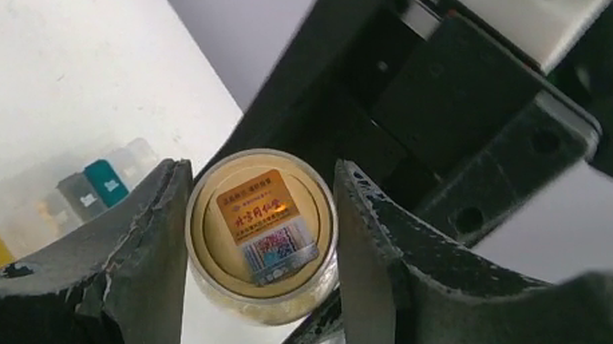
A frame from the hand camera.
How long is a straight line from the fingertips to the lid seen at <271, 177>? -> Around 1.2 centimeters, I'd say.
